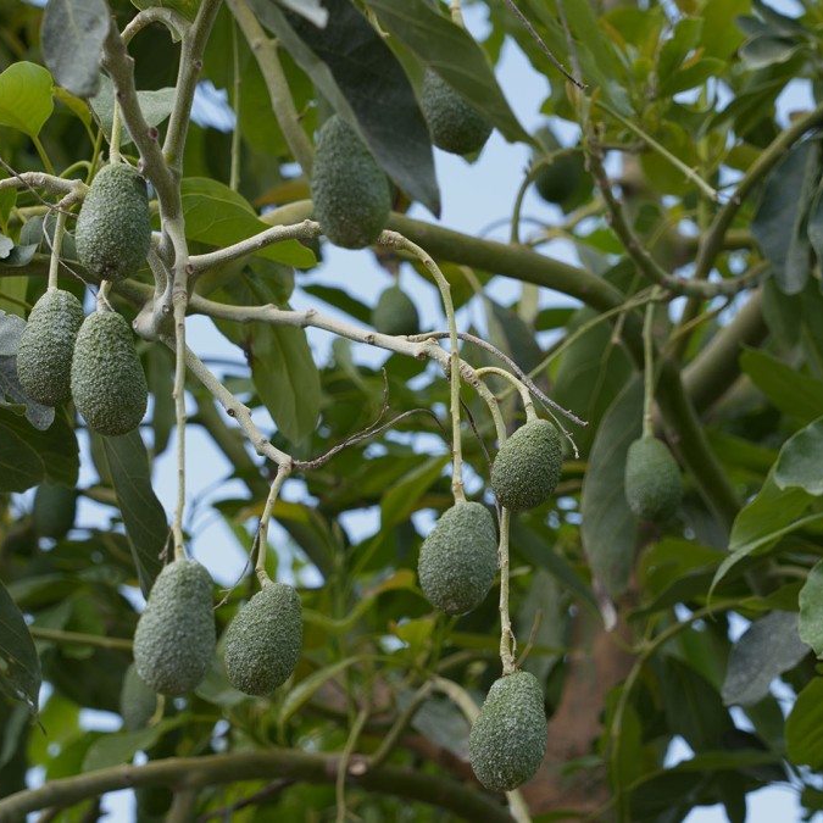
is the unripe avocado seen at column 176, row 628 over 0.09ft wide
yep
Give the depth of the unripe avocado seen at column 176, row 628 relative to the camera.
approx. 4.2ft
